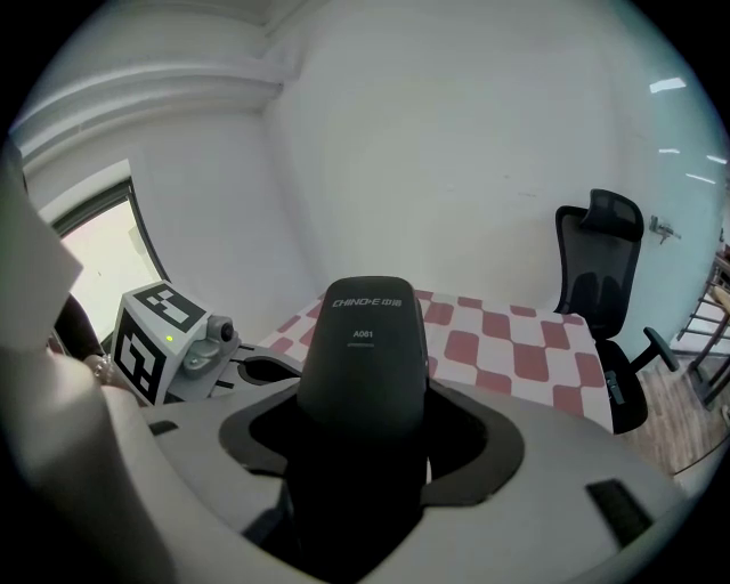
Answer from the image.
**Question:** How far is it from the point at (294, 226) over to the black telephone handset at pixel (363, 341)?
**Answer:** Measured point to point, the point at (294, 226) and the black telephone handset at pixel (363, 341) are 61.6 inches apart.

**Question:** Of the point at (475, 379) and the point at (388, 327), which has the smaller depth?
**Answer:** Between the point at (475, 379) and the point at (388, 327), the one that comes first in depth is the point at (388, 327).

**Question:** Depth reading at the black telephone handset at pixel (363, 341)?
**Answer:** The estimated depth of the black telephone handset at pixel (363, 341) from the camera is 3.2 inches.

